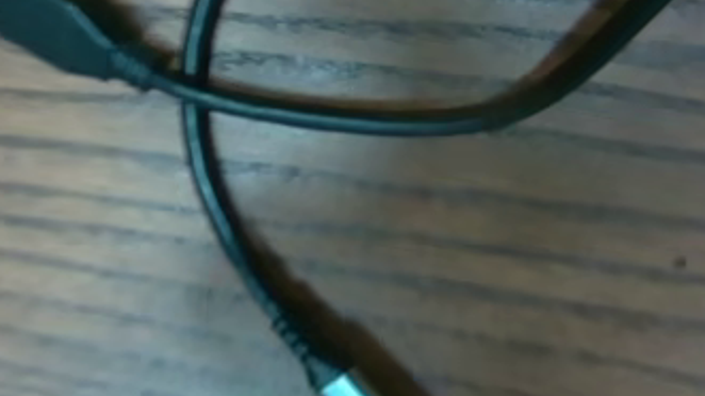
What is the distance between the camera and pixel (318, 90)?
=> 12.6 cm
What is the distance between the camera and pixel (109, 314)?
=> 13.9 cm
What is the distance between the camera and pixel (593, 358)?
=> 13.4 cm
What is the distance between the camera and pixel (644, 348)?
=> 13.3 cm
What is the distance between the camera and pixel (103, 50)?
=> 11.8 cm
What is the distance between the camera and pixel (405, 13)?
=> 12.3 cm
